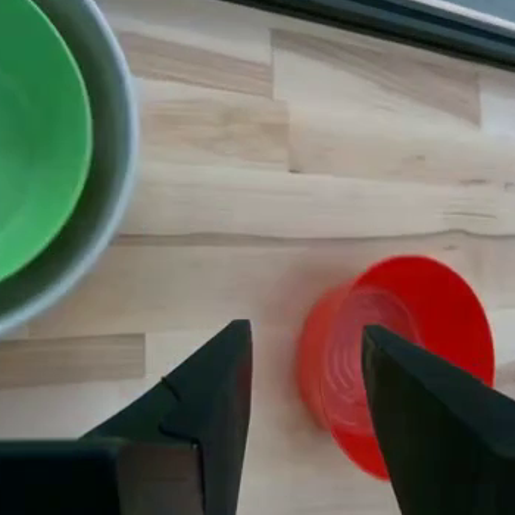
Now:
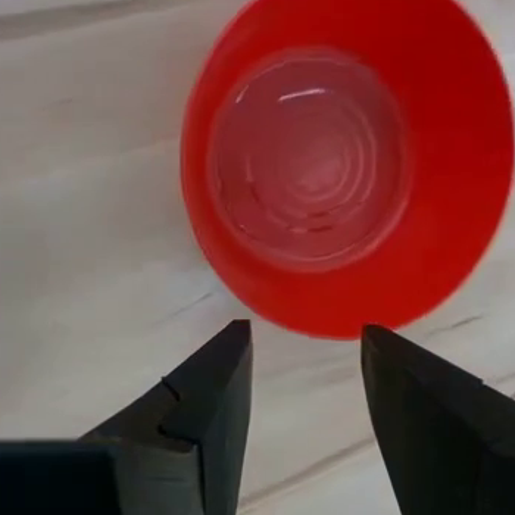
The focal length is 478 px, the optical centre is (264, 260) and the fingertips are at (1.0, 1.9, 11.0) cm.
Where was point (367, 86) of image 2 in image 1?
[401, 313]
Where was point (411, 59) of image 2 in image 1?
[432, 304]
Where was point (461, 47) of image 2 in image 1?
[463, 303]
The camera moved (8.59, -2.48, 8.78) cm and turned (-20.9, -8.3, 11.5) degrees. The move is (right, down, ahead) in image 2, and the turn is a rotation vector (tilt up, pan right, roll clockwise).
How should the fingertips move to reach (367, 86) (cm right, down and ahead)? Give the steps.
Match in image 1: (401, 313)
Lens distortion: small
Without the rotation = (401, 313) rotated by (20.9, 8.3, -11.5) degrees = (477, 95)
Disparity in x = 477 - 367 = 110 px
Pixels from centre = 477 - 264 = 213 px
Depth = (focal length * move right - pixels from centre * move ahead) / disparity = (478 * 8.59 - 213 * 8.78) / 110 = (4106.02 - 1870.14) / 110 = 2235.88 / 110 = 20.3 cm
Right of the camera = (x - centre x) * depth / focal length = (367 - 264) * 20.3 / 478 = 4.4 cm
Down from the camera = (y - centre y) * depth / focal length = (86 - 260) * 20.3 / 478 = -7.4 cm
Offset = (right, down, depth) - fingertips = (4.4, -7.4, 20.3) - (1.0, 1.9, 11.0) = (3.4, -9.3, 9.3) cm
Between the fingers? no
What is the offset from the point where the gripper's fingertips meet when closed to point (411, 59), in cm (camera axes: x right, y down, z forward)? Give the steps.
Match in image 1: (432, 304)
Lens distortion: small
Without the rotation = (432, 304) rotated by (20.9, 8.3, -11.5) degrees = (513, 77)
Disparity in x = 513 - 411 = 102 px
Pixels from centre = 513 - 264 = 249 px
Depth = (focal length * move right - pixels from centre * move ahead) / disparity = (478 * 8.59 - 249 * 8.78) / 102 = (4106.02 - 2186.22) / 102 = 1919.8 / 102 = 18.8 cm
Right of the camera = (x - centre x) * depth / focal length = (411 - 264) * 18.8 / 478 = 5.8 cm
Down from the camera = (y - centre y) * depth / focal length = (59 - 260) * 18.8 / 478 = -7.9 cm
Offset = (right, down, depth) - fingertips = (5.8, -7.9, 18.8) - (1.0, 1.9, 11.0) = (4.8, -9.8, 7.8) cm
Between the fingers? no
